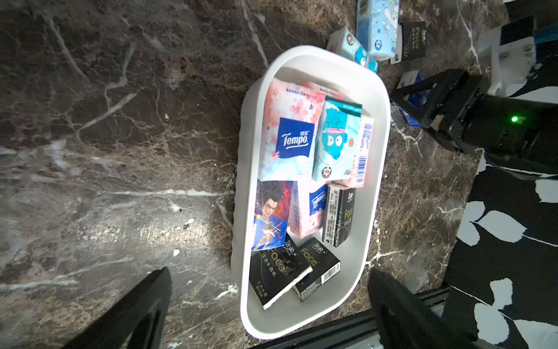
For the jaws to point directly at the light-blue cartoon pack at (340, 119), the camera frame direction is up.
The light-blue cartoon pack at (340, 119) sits 0.18 metres from the camera.
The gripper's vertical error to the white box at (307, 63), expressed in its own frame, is 0.09 metres up.
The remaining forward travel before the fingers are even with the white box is 0.12 metres.
